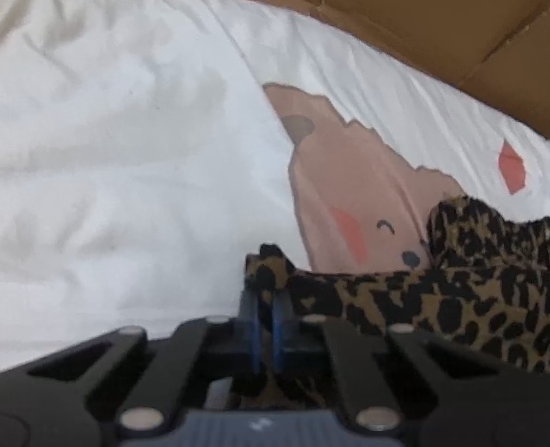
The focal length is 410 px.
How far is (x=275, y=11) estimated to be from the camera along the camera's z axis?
0.879 feet

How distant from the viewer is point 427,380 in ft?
0.228

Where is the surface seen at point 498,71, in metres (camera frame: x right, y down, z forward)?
(0.251, -0.167, 0.378)

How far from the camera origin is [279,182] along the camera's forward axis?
0.650 feet

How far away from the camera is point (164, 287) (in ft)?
0.495

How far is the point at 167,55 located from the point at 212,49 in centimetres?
2.8

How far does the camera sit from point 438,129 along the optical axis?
320mm

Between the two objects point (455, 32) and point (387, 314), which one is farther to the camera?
point (455, 32)

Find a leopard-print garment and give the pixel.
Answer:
(493, 301)

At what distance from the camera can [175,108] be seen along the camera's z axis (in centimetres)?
18.9

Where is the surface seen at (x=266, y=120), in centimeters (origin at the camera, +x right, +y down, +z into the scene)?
(-0.4, -5.4, 20.9)

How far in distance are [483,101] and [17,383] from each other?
499 millimetres

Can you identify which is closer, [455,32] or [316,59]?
[316,59]

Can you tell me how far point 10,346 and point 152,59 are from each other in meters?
0.157

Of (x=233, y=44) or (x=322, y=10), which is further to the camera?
(x=322, y=10)

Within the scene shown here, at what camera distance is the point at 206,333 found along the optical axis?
95 millimetres

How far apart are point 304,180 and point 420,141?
0.140 m

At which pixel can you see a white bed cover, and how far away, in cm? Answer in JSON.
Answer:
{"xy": [74, 160], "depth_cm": 15.2}

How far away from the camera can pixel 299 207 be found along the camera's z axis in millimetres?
197
